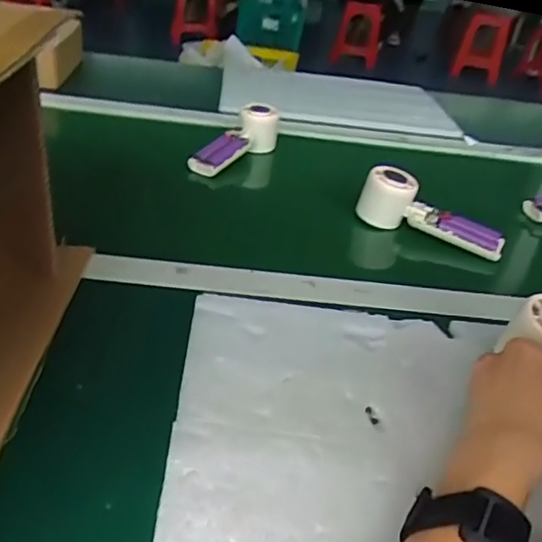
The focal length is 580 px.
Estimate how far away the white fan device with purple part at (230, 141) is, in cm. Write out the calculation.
Edge pixels: (203, 177), (276, 109)
True size: about 13.1 cm
Size in the image = sqrt((276 - 203)^2 + (177 - 109)^2) = 100 px
Distance from the camera = focal length * true size / size in the image = 580 * 13.1 / 100 = 76.0 cm
